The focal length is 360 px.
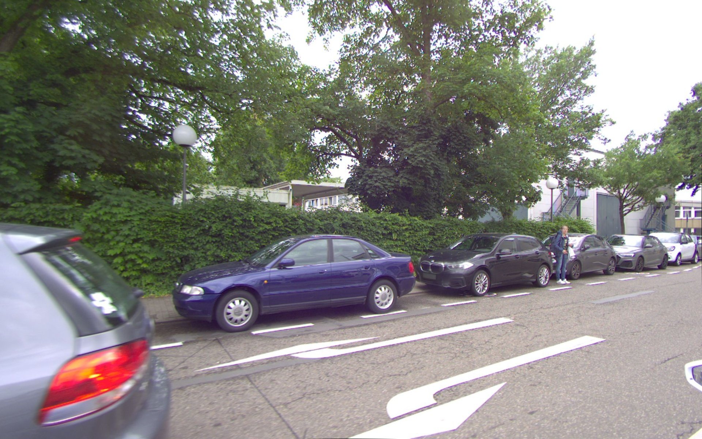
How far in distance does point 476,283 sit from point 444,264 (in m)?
0.87

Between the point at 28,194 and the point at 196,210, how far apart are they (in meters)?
3.04

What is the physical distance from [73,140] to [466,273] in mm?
9450

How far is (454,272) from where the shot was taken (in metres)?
8.46

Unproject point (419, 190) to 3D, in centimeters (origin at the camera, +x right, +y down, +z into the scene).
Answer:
(253, -118, 1395)

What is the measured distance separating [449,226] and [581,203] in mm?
26320

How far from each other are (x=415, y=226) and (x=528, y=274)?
3641 mm

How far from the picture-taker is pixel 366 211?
11567mm

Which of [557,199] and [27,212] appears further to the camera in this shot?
[557,199]

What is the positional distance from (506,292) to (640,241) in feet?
32.4

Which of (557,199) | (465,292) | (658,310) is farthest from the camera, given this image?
(557,199)

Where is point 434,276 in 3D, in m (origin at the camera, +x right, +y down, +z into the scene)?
(1.94, 1.27, 8.67)

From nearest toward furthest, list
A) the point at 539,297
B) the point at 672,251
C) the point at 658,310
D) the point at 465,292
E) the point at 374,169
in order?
1. the point at 658,310
2. the point at 539,297
3. the point at 465,292
4. the point at 374,169
5. the point at 672,251

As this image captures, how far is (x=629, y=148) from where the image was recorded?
25.0 meters

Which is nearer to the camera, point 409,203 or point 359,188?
point 359,188

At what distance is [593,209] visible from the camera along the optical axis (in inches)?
1331

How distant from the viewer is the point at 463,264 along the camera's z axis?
8.60 metres

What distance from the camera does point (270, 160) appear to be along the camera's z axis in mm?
40191

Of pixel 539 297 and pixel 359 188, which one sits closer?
pixel 539 297

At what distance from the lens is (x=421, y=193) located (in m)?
13.7

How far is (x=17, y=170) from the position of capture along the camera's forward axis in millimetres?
7301

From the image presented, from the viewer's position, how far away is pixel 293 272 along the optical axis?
5.79 meters

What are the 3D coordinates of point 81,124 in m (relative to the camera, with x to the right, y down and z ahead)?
(-6.01, -2.07, 7.96)
